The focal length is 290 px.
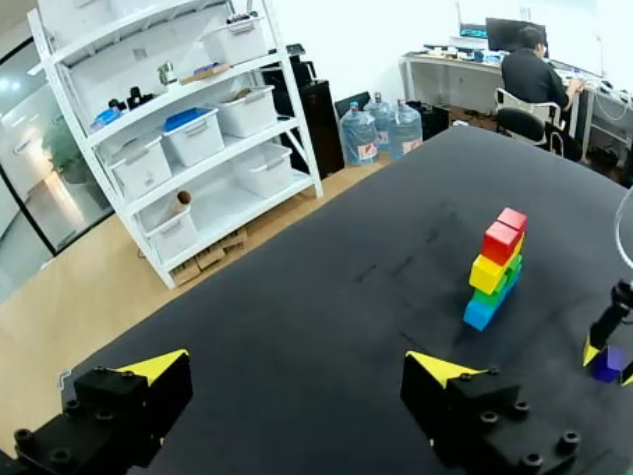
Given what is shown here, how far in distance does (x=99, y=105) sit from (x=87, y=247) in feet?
5.102

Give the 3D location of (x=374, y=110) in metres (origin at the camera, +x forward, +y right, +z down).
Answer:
(1.990, 0.435, -0.931)

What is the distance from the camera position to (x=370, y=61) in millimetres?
2202

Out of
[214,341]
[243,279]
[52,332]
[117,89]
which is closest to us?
[214,341]

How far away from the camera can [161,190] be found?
126.4 centimetres

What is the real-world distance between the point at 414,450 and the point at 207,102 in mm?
1922

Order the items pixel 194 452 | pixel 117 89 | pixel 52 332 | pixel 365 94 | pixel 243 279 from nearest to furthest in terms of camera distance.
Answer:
pixel 194 452, pixel 243 279, pixel 117 89, pixel 52 332, pixel 365 94

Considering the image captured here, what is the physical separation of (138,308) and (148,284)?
0.614 feet

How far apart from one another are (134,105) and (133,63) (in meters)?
0.358

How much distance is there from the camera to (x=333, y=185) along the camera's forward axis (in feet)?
6.568

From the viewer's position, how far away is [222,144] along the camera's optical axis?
4.616 ft

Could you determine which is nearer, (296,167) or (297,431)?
(297,431)

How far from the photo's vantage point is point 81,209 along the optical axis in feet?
7.314

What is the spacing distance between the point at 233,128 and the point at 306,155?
1.631 ft

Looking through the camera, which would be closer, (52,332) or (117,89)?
(117,89)

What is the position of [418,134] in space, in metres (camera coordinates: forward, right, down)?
(1.950, 0.749, -0.747)

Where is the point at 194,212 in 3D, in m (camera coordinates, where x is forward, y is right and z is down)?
(1.725, -0.761, -0.162)

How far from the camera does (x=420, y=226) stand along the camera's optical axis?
46.7 cm

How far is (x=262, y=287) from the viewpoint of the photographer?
16.82 inches

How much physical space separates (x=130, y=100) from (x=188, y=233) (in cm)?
80.7

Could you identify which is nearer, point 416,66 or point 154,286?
point 154,286

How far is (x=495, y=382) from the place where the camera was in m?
0.069

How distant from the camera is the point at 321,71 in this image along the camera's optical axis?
6.607 ft
